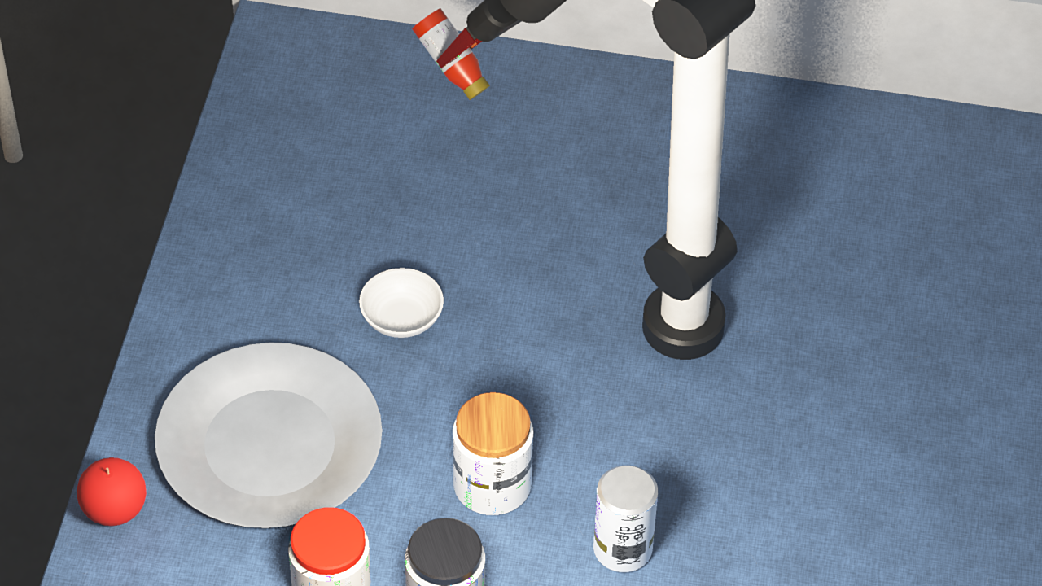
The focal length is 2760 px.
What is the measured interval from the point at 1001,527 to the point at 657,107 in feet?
2.407

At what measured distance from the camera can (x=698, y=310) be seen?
321.9 cm

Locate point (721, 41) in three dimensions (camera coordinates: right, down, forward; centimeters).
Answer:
(20.9, -26.2, 288.1)

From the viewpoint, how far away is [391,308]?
10.813 ft

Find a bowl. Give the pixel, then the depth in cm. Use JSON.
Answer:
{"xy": [401, 302], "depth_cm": 330.2}

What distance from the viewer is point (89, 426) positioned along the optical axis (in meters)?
3.957

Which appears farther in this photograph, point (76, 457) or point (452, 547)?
point (76, 457)

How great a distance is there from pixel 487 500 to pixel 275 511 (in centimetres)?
23.9

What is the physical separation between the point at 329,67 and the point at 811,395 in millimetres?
779

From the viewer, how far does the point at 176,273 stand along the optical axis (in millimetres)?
3330

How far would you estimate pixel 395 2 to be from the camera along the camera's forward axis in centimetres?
356.7

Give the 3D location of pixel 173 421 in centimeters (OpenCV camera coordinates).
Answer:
(-39.9, 14.7, 317.3)

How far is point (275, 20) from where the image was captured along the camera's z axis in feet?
11.783

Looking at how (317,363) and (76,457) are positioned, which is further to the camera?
(76,457)

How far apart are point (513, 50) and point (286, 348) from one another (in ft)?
1.860

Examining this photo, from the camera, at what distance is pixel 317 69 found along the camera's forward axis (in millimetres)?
3539

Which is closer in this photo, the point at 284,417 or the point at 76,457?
the point at 284,417

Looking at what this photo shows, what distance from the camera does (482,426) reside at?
9.984ft
